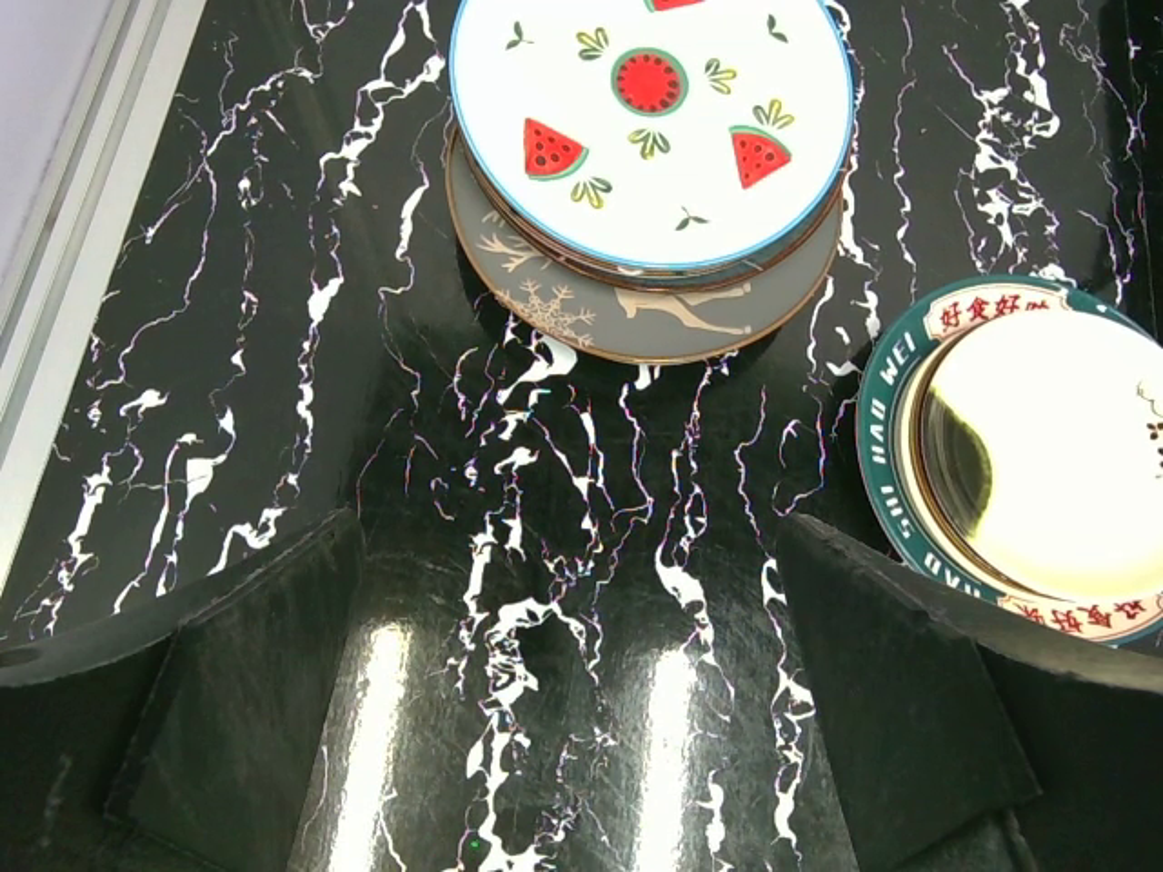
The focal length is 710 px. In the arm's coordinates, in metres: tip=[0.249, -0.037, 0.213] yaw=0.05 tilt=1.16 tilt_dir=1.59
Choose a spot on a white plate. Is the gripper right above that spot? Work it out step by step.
White plate: pixel (640, 100)
Spot straight below the gripper: (542, 604)
Gap right in the picture ≈ 0.041 m
Gap up in the picture ≈ 0.250 m
Picture right, in the arm's axes = (cos(yaw), sin(yaw)) = (cos(0.05), sin(0.05)) = (0.999, 0.050)
Picture up, in the arm's axes = (-sin(yaw), cos(yaw)) = (-0.050, 0.999)
Move = gap right · picture right + gap up · picture up = 0.041 · (0.999, 0.050) + 0.250 · (-0.050, 0.999) = (0.028, 0.252) m
New position = tip + move = (0.249, -0.037) + (0.028, 0.252) = (0.277, 0.215) m
Distance to move = √(0.028² + 0.252²) = 0.254 m
Lined up (within 0.02 m)? 0.254 ≥ 0.02, so no
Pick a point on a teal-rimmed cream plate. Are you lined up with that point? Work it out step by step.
Teal-rimmed cream plate: pixel (905, 355)
Spot straight below the gripper: (542, 604)
Gap right in the picture ≈ 0.190 m
Gap up in the picture ≈ 0.133 m
Picture right, in the arm's axes = (cos(yaw), sin(yaw)) = (cos(0.05), sin(0.05)) = (0.999, 0.050)
Picture up, in the arm's axes = (-sin(yaw), cos(yaw)) = (-0.050, 0.999)
Move = gap right · picture right + gap up · picture up = 0.190 · (0.999, 0.050) + 0.133 · (-0.050, 0.999) = (0.183, 0.142) m
New position = tip + move = (0.249, -0.037) + (0.183, 0.142) = (0.432, 0.105) m
Distance to move = √(0.183² + 0.142²) = 0.232 m
Lined up (within 0.02 m)? 0.232 ≥ 0.02, so no
